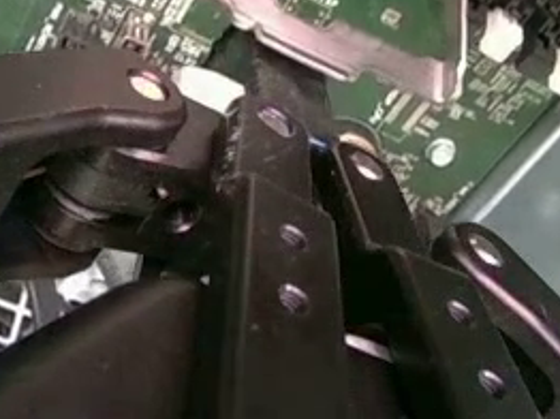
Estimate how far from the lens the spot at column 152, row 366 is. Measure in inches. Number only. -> 3.0
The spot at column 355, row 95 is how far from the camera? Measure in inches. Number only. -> 8.7
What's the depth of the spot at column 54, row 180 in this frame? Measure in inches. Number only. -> 4.1
